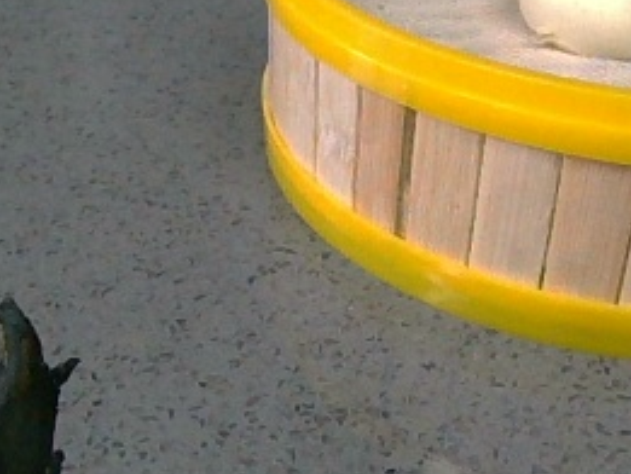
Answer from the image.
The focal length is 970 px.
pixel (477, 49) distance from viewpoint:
298 millimeters.
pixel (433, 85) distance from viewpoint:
207 millimeters.
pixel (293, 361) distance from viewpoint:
222 millimeters.
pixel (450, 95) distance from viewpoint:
205 millimeters.
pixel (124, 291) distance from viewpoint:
242 millimeters.
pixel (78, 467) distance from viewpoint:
196 millimeters.
